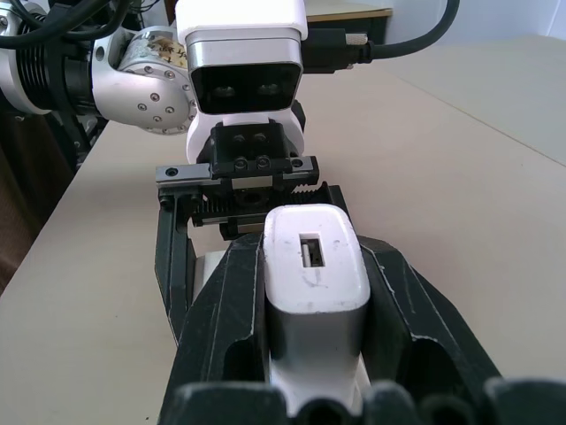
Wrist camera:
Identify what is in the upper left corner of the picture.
It is part of a robot arm, with white and silver segments and black cables.
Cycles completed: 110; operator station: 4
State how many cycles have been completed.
110 cycles have been completed.
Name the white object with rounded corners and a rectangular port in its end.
A USB charger
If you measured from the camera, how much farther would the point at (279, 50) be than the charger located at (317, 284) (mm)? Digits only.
48
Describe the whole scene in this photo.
A black gripper holds a white USB charger close to the camera. Behind it, a second robot arm with a white and silver camera-like module and a black gripper reaches over a plain, pale tabletop. Black cables run along the arm and out of the module.
